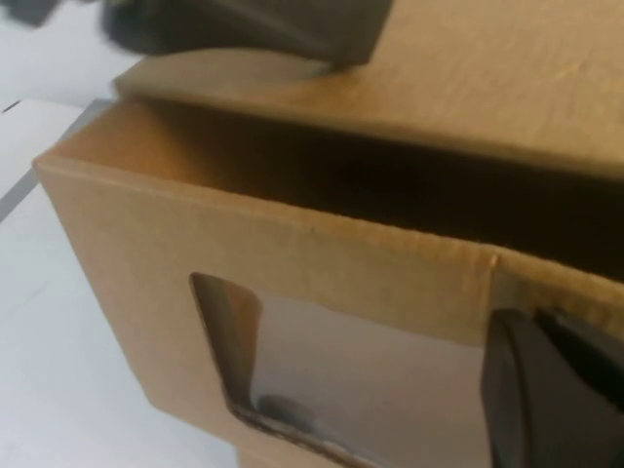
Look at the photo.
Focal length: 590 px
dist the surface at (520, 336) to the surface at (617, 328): 3 cm
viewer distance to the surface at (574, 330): 10 cm
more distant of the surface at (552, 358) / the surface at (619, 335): the surface at (619, 335)
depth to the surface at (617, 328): 11 cm
